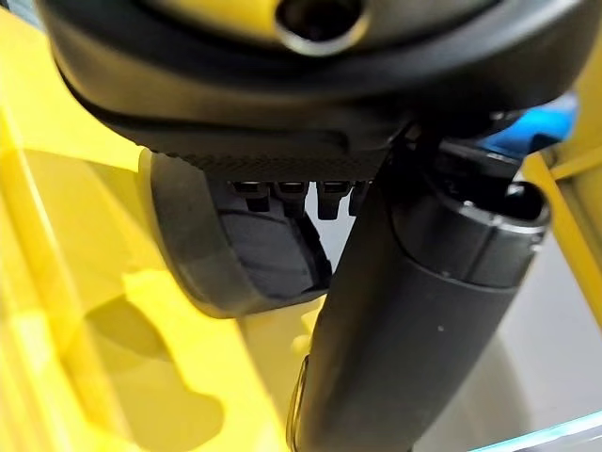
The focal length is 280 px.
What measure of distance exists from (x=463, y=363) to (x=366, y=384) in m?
0.02

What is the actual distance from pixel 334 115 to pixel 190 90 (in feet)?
0.08

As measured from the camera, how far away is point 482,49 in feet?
0.13

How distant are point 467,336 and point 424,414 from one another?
24mm

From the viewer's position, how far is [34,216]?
9.6 cm

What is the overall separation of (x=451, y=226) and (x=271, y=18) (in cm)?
4.2

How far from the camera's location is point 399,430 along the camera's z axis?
0.07m

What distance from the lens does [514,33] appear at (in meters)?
0.04

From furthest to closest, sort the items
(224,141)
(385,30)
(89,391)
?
1. (89,391)
2. (224,141)
3. (385,30)

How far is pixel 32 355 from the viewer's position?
8.2 cm

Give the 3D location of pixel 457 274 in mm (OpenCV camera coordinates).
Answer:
(25, 6, 49)

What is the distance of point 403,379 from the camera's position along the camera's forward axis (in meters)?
0.06

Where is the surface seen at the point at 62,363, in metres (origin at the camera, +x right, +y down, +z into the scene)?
(-0.077, 0.039, 0.087)

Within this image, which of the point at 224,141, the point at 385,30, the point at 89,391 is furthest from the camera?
the point at 89,391

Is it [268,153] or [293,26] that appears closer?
[293,26]

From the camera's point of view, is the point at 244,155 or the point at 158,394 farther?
the point at 158,394

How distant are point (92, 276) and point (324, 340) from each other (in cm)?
9.0

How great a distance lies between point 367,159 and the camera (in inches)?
2.64

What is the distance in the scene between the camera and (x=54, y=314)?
9.1 centimetres

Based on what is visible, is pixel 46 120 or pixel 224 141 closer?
pixel 224 141

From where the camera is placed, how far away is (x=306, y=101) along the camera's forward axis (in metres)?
0.05

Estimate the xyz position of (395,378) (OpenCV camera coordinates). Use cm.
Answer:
(1.7, 3.0, 6.1)
